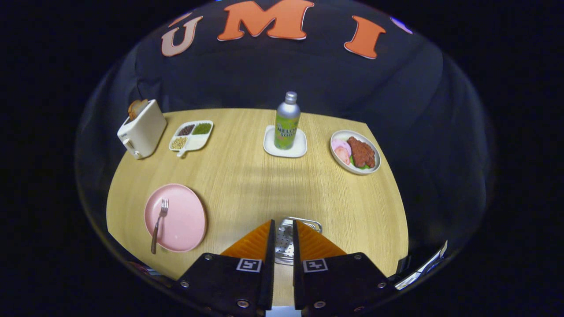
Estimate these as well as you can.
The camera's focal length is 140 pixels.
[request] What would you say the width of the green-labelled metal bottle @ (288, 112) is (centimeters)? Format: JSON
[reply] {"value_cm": 5.5}
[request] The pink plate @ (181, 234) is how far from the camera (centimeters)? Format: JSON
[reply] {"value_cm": 23.6}
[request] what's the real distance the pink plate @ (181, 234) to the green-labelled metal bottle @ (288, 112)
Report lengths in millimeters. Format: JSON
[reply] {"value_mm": 423}
